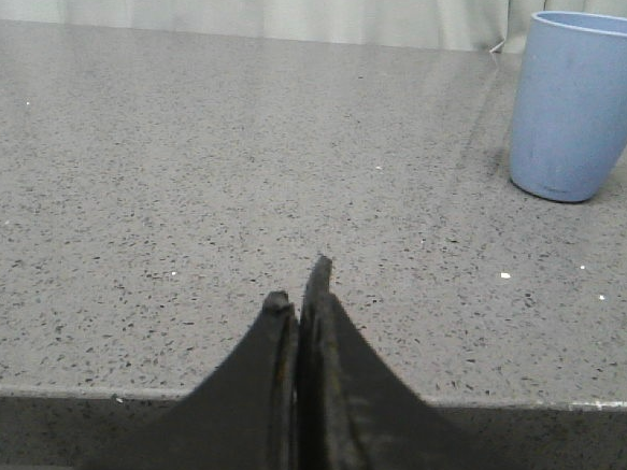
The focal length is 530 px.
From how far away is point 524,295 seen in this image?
0.830ft

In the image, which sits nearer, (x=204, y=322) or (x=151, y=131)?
(x=204, y=322)

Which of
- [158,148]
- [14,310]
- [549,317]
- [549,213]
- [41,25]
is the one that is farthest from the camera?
[41,25]

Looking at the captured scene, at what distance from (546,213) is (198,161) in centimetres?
22.7

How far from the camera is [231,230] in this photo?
0.28m

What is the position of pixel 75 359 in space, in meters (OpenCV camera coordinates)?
(-0.088, 0.046, 0.198)

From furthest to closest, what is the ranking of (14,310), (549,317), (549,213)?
(549,213) → (549,317) → (14,310)

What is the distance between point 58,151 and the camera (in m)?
0.36

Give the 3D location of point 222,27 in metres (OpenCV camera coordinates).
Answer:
(-0.129, -0.294, 0.735)

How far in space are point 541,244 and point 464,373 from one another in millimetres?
122

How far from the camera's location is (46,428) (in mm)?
190

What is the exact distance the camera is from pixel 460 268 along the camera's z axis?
0.27 meters

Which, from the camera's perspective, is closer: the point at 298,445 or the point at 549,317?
the point at 298,445

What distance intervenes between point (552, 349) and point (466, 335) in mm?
34

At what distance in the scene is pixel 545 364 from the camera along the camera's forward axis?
214 millimetres

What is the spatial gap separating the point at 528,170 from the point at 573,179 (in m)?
0.03

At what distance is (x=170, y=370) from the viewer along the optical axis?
197mm

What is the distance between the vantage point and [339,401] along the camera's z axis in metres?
0.08

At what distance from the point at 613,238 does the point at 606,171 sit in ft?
0.16

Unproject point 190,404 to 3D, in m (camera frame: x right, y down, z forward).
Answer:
(-0.017, 0.023, 0.073)

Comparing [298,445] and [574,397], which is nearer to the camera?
[298,445]

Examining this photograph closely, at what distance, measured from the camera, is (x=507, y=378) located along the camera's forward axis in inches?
8.10
